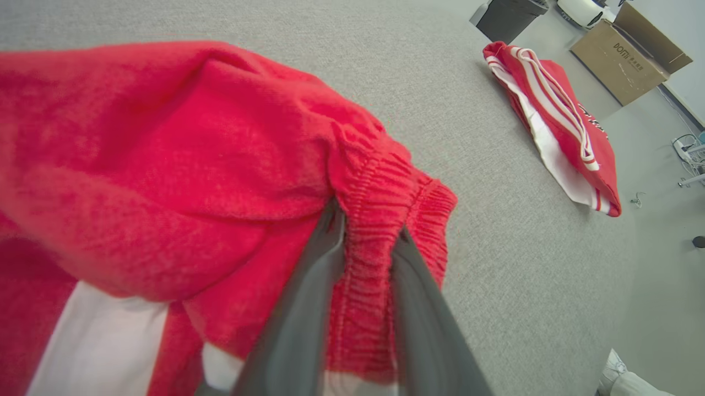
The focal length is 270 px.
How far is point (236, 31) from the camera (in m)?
0.205
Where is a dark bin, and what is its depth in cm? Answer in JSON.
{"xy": [510, 14], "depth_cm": 95.5}
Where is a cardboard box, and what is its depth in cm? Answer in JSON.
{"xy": [630, 55], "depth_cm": 165.8}
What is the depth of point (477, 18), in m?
0.962
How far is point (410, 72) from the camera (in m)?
0.266
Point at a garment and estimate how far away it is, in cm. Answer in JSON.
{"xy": [571, 141], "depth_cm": 28.7}
